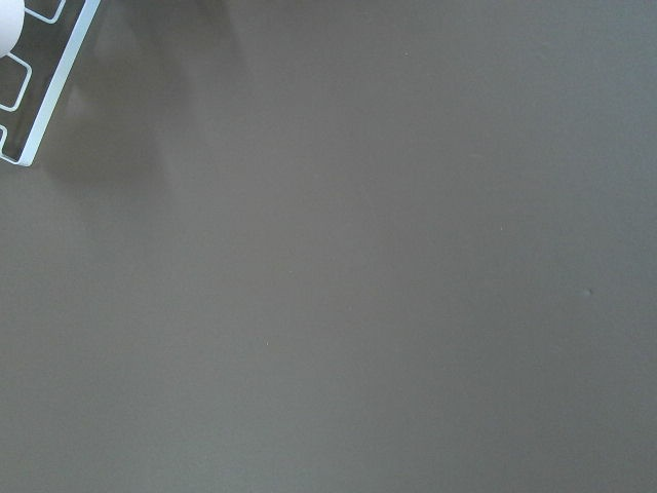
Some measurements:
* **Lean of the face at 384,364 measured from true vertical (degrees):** 90
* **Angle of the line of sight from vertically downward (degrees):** 8
